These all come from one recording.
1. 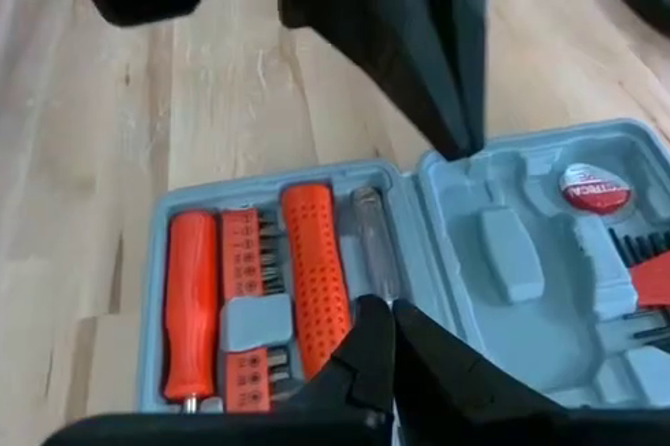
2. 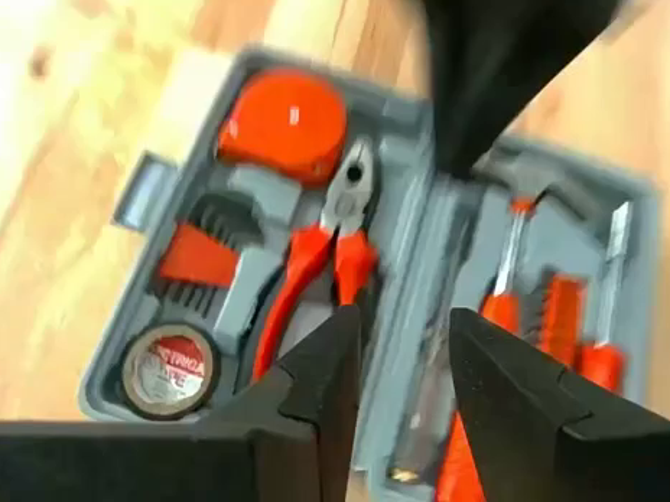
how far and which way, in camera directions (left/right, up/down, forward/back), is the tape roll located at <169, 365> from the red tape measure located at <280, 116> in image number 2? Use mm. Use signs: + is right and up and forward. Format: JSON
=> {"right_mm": -45, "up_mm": -122, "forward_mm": -31}
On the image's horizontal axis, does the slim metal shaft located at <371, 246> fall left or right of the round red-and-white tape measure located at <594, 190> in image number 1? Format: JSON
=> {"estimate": "left"}
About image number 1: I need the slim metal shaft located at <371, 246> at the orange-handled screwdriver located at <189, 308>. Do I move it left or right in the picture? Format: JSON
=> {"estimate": "left"}
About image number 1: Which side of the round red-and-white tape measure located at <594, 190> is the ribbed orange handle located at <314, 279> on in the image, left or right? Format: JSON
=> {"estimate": "left"}
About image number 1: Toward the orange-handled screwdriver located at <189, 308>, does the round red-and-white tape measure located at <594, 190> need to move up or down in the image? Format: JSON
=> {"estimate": "down"}
